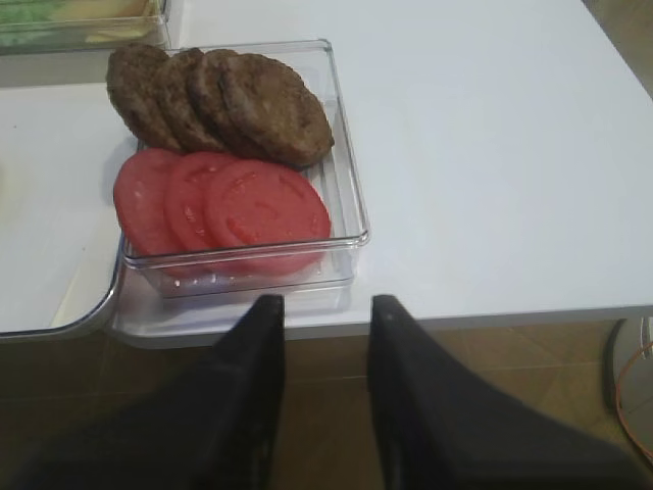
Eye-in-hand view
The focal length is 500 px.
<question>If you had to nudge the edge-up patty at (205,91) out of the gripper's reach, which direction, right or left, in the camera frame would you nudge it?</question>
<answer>left</answer>
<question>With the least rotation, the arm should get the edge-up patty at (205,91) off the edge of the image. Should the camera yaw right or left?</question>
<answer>right</answer>
